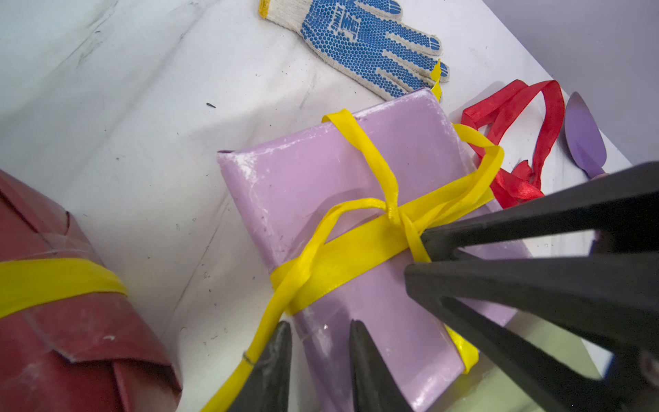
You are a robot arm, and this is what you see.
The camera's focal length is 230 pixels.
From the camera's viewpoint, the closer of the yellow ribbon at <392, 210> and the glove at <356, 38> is the yellow ribbon.
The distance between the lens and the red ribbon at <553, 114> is 0.298 metres.
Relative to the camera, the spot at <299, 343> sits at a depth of 0.162 metres.
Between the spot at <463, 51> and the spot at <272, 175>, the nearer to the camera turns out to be the spot at <272, 175>.
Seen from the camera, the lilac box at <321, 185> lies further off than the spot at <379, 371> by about 0.044 metres.
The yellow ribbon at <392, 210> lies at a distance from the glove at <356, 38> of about 0.215 metres.
